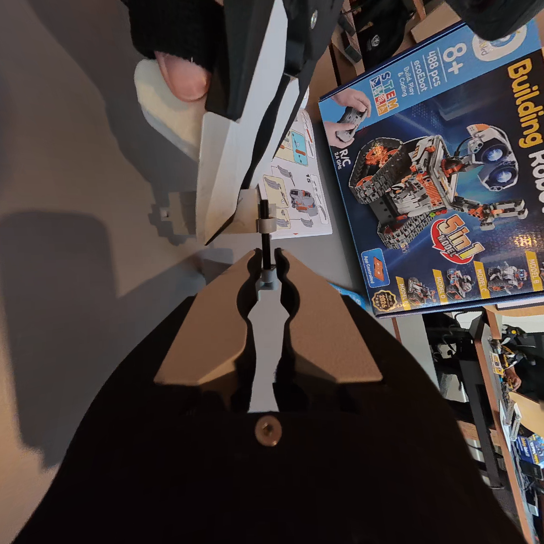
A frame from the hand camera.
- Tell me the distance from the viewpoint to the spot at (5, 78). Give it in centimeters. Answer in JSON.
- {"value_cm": 12.6}
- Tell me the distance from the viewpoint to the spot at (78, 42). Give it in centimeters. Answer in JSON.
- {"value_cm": 15.3}
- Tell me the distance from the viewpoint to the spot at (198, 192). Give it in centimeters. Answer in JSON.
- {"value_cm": 10.9}
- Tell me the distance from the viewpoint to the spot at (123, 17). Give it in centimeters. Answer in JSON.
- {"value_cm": 17.6}
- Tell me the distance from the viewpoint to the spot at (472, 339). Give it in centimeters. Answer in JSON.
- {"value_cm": 143.7}
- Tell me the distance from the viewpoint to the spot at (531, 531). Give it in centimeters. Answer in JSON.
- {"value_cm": 128.9}
